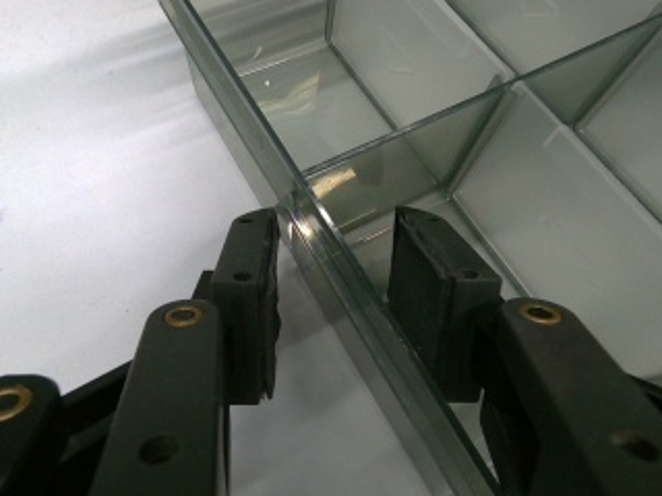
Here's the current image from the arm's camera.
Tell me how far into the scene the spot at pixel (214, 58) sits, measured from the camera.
86 millimeters.
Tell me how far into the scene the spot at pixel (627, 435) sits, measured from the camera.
49 millimeters.
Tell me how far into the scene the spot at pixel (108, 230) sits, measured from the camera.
113 millimeters.
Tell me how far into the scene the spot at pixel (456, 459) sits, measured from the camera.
61 millimeters.
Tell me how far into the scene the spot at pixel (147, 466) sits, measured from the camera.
41 millimeters.
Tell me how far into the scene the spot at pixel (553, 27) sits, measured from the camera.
130 millimeters.
